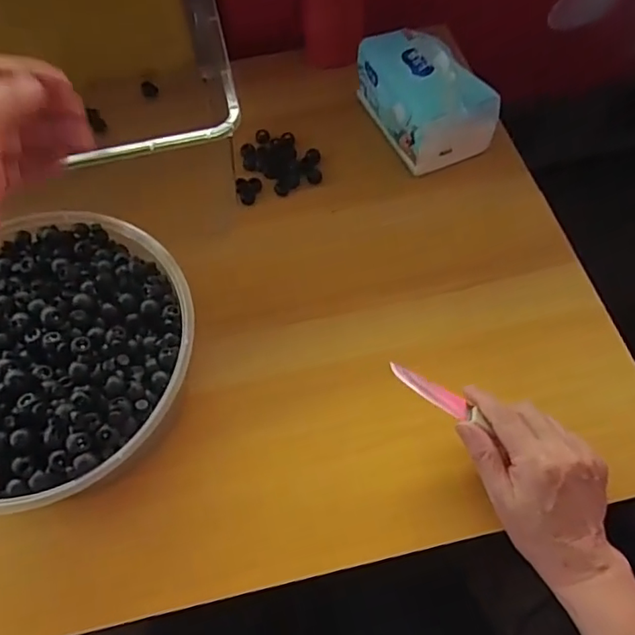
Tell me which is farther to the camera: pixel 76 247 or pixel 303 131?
pixel 303 131

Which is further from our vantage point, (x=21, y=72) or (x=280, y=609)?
(x=280, y=609)

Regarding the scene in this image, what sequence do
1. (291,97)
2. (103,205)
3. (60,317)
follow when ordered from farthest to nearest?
1. (291,97)
2. (103,205)
3. (60,317)

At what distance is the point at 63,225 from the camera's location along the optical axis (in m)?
0.453

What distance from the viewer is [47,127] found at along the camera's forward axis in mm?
343

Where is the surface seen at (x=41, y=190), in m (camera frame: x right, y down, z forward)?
(-0.260, -0.120, 0.504)

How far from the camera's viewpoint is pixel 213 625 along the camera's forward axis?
46.8 centimetres

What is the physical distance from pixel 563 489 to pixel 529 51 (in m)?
0.791

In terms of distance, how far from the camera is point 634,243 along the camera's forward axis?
4.025ft

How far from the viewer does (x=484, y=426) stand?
39.4 cm

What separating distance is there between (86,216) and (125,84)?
30.2 cm

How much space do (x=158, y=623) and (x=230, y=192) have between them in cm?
40.9

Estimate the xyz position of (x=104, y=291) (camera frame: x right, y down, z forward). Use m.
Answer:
(-0.166, -0.020, 0.419)

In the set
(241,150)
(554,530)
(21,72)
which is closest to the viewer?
(21,72)

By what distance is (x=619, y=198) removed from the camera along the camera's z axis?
1.224m

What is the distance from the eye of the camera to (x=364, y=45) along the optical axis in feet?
1.920

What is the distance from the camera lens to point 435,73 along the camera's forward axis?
0.536m

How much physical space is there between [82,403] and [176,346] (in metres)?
0.075

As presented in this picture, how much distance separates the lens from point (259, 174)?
578mm

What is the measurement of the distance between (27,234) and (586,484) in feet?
1.556

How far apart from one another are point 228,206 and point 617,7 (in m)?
0.708

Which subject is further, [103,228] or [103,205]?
[103,205]

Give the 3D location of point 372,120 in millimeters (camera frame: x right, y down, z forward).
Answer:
(63, -226, 615)
